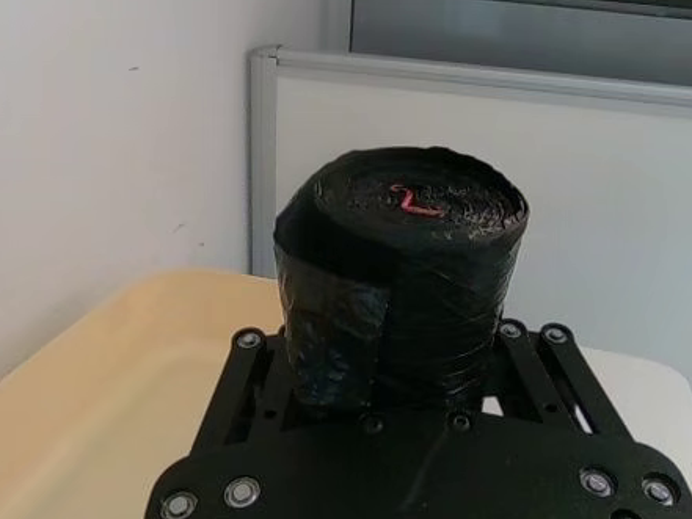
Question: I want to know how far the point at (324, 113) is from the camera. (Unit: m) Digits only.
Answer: 0.693

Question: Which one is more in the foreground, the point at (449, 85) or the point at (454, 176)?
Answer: point at (454, 176)

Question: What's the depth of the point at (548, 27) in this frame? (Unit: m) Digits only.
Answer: 0.799

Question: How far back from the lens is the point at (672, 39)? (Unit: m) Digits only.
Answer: 0.766

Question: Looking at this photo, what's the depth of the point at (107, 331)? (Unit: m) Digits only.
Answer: 0.482

